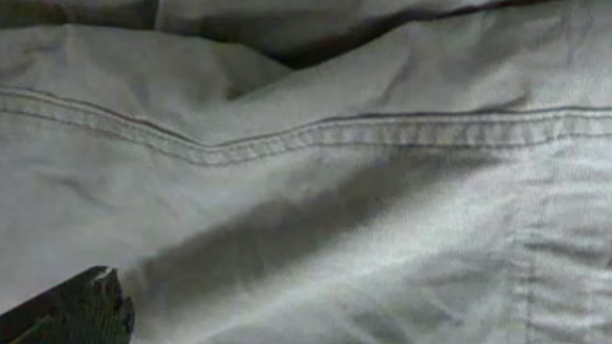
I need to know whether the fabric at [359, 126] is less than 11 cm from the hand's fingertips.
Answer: Yep
